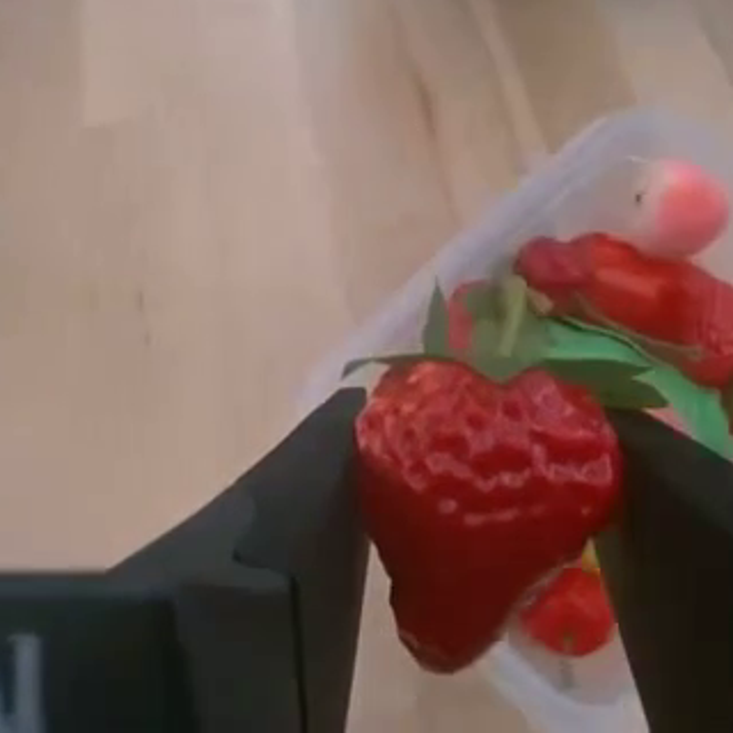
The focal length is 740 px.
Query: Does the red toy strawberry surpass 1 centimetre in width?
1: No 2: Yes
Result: 2: Yes
